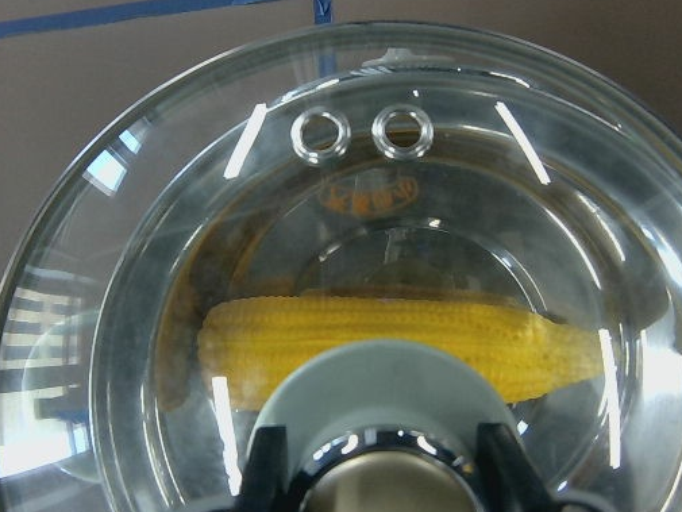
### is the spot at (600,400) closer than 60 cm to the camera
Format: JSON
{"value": true}

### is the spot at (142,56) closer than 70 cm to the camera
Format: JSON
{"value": true}

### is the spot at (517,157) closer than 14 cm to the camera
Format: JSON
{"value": false}

